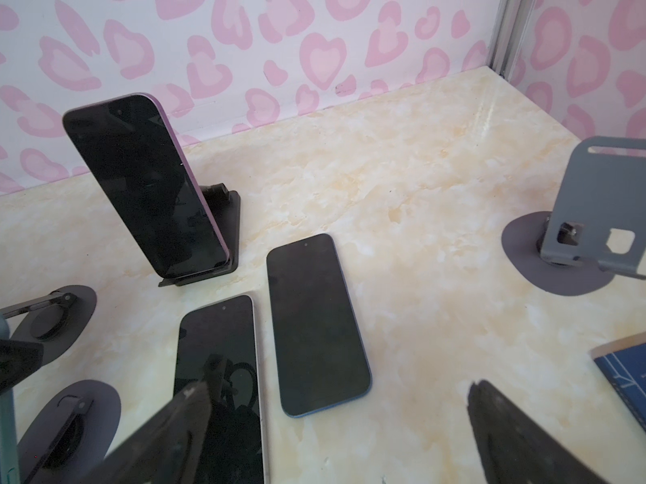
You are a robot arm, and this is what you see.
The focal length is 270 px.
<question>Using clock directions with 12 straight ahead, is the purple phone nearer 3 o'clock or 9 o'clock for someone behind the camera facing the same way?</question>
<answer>9 o'clock</answer>
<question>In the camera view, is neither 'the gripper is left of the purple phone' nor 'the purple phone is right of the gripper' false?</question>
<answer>no</answer>
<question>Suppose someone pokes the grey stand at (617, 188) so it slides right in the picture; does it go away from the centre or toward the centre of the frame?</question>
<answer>away from the centre</answer>
